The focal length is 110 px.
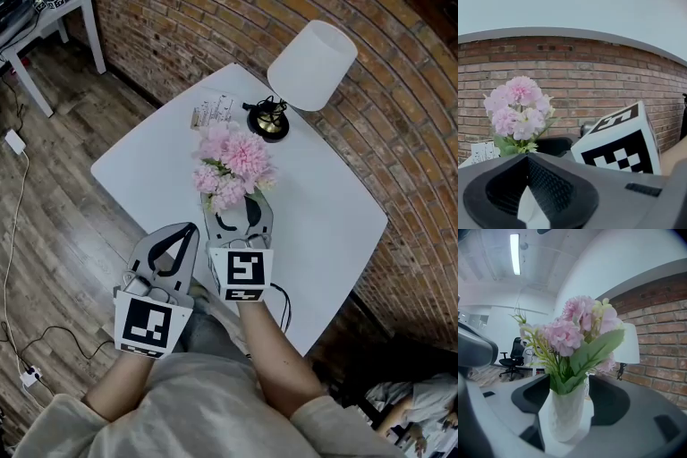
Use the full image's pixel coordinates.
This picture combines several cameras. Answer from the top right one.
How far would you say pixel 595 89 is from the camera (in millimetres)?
741

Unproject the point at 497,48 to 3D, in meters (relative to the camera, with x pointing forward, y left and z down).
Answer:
(0.501, 0.432, -0.419)

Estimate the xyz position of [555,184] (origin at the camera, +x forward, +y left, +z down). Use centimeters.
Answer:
(7.5, 0.9, 5.0)

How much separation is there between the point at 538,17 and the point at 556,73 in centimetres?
33.2

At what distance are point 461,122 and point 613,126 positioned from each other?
804 millimetres

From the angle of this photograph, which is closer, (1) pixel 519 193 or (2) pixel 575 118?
(1) pixel 519 193

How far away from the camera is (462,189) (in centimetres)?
3.6

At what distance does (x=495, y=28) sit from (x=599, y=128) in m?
0.655

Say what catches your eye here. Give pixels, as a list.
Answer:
- flowers [517, 110]

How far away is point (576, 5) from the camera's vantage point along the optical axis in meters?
0.504

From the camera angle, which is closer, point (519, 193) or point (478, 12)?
point (519, 193)

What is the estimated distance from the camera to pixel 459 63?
1.364ft

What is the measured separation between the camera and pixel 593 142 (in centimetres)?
9.1

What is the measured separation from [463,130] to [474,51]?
21.62 inches

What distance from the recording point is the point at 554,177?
7.6 cm

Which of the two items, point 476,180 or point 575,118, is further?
point 575,118

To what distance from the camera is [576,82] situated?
2.281ft

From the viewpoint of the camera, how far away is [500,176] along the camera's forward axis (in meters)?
0.063
